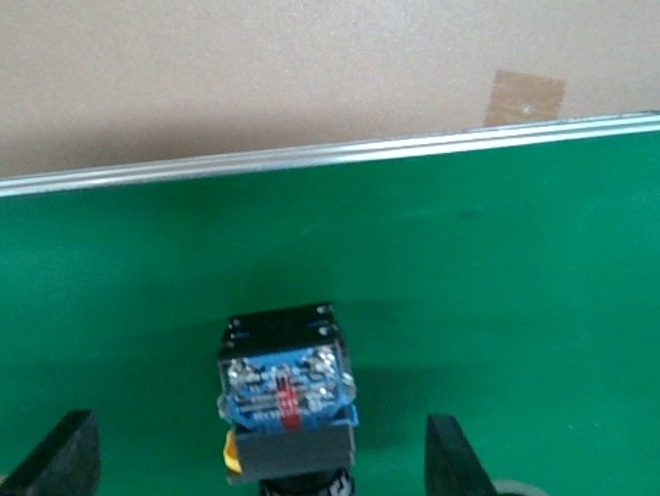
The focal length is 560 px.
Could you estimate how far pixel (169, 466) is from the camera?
183 mm
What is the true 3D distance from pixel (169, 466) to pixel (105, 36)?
156 mm
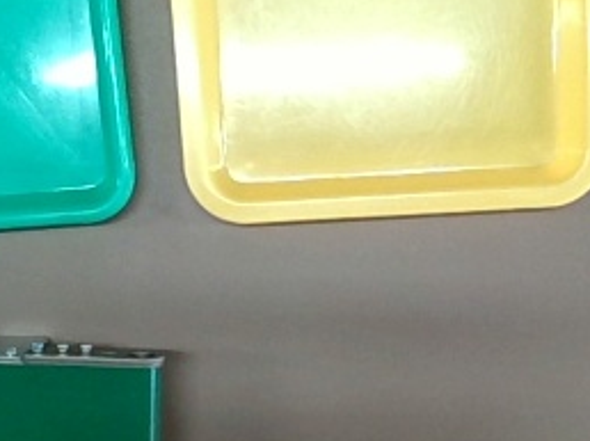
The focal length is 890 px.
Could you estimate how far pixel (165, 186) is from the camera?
582 mm
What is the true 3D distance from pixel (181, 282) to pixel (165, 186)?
64 mm
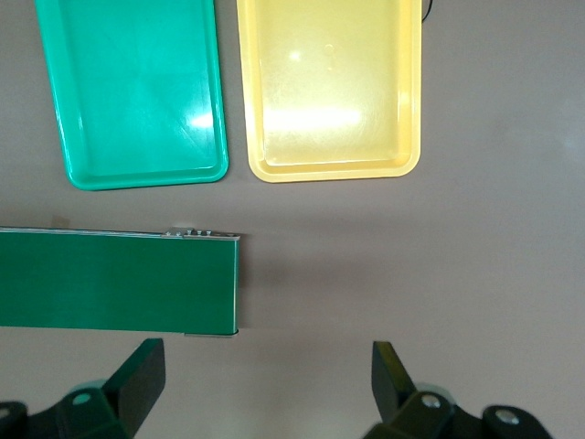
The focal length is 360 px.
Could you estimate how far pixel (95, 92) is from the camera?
547 mm
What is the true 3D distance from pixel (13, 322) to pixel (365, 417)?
610 mm
